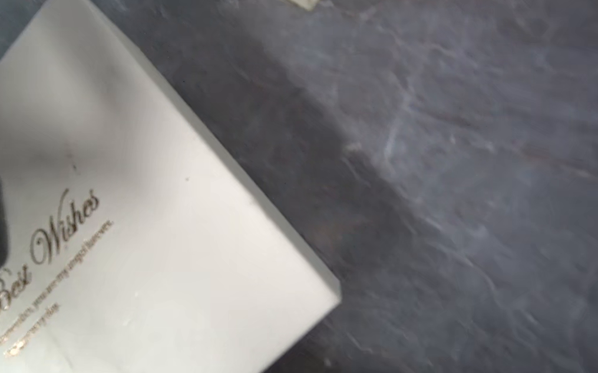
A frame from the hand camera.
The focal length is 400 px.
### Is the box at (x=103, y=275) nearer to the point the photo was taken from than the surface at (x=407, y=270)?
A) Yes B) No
A

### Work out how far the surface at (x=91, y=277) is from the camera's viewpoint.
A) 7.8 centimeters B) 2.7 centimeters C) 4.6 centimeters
A

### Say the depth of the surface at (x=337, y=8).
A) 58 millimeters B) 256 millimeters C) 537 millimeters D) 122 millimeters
D

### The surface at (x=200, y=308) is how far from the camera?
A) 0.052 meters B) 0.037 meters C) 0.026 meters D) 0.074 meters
D

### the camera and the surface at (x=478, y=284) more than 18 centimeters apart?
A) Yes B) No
B

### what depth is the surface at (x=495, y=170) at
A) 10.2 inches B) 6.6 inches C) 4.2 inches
C

